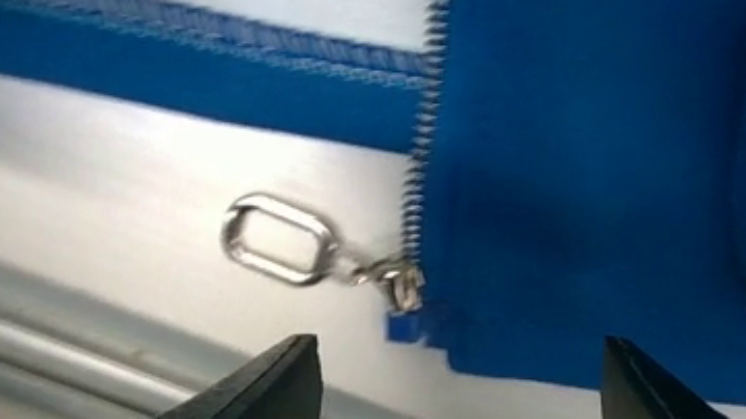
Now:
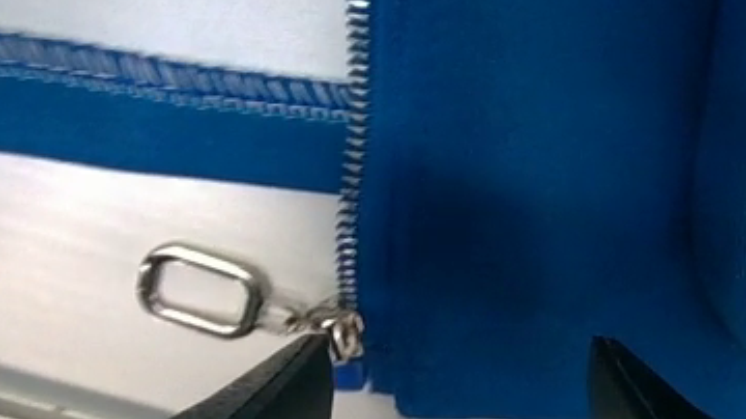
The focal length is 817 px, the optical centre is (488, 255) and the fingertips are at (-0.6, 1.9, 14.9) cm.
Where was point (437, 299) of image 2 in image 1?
[492, 260]
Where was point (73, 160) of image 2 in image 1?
[178, 110]
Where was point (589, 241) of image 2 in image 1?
[634, 214]
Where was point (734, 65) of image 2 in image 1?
out of view
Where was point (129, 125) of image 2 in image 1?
[229, 81]
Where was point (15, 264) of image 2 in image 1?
[119, 204]
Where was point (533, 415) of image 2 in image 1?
[577, 381]
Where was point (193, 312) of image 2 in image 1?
[271, 258]
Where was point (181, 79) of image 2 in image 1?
[277, 42]
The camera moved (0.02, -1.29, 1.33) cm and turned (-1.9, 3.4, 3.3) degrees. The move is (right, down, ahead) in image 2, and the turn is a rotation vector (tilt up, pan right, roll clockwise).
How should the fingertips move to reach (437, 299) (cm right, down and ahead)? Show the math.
Same point in image 1: (492, 260)
Lens distortion: small
Corrected for the turn = (492, 260) rotated by (1.9, -3.4, -3.3) degrees = (443, 234)
Shift in y = 234 - 299 = -65 px
Pixels from centre = 234 - 255 = -21 px
Depth = (focal length × move down - pixels from centre × move ahead) / shift = (817 × (-1.29) - (-21) × 1.33) / (-65) = (-1053.93 - (-27.93)) / (-65) = -1026 / (-65) = 15.8 cm
Right of the camera = (x - centre x) × depth / focal length = (437 - 488) × 15.8 / 817 = -1.0 cm
Down from the camera = (y - centre y) × depth / focal length = (299 - 255) × 15.8 / 817 = 0.9 cm
Offset = (right, down, depth) - fingertips = (-1.0, 0.9, 15.8) - (-0.6, 1.9, 14.9) = (-0.4, -1.0, 0.9) cm
Is that point where the fingertips would close? maybe
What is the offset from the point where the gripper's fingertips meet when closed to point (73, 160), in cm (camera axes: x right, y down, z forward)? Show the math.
Same point in image 1: (178, 110)
Lens distortion: small
Corrected for the turn = (178, 110) rotated by (1.9, -3.4, -3.3) degrees = (110, 98)
Shift in y = 98 - 160 = -62 px
Pixels from centre = 98 - 255 = -157 px
Depth = (focal length × move down - pixels from centre × move ahead) / shift = (817 × (-1.29) - (-157) × 1.33) / (-62) = (-1053.93 - (-208.81)) / (-62) = -845.12 / (-62) = 13.6 cm
Right of the camera = (x - centre x) × depth / focal length = (73 - 488) × 13.6 / 817 = -6.9 cm
Down from the camera = (y - centre y) × depth / focal length = (160 - 255) × 13.6 / 817 = -1.6 cm
Offset = (right, down, depth) - fingertips = (-6.9, -1.6, 13.6) - (-0.6, 1.9, 14.9) = (-6.3, -3.5, -1.3) cm
Is that point where the fingertips would close? no
